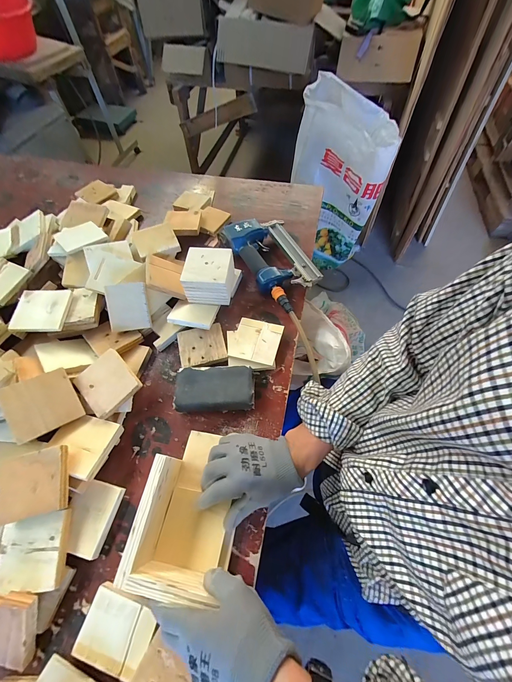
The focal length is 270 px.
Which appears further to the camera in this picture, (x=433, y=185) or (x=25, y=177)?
(x=433, y=185)

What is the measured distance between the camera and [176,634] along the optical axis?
26.8 cm

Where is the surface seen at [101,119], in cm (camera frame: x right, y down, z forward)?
(-95.8, -138.1, 167.4)

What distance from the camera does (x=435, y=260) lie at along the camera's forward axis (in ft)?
5.084

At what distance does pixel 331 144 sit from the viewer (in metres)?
0.964

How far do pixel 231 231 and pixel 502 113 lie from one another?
223.4 cm

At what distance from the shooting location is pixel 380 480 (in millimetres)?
296

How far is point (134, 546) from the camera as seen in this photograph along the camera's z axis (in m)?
0.322

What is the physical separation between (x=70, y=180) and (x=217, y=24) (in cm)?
82.0

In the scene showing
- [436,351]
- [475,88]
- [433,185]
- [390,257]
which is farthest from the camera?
[390,257]

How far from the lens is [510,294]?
226mm

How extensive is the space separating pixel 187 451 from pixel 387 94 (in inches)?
59.23

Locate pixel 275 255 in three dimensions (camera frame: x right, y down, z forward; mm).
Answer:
(49, -215, 672)

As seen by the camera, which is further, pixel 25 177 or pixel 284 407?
pixel 25 177

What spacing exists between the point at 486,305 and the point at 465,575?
0.753 ft

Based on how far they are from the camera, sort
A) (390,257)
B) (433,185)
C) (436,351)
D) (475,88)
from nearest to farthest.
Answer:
(436,351)
(475,88)
(433,185)
(390,257)

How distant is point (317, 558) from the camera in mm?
469

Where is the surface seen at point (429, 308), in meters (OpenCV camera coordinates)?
(0.207, -0.038, 0.320)

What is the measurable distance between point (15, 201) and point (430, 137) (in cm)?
147.4

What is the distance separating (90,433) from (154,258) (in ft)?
1.160

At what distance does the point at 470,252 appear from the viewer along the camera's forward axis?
1.568 m

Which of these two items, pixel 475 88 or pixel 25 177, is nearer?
pixel 25 177

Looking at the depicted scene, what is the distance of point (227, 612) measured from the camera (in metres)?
0.264
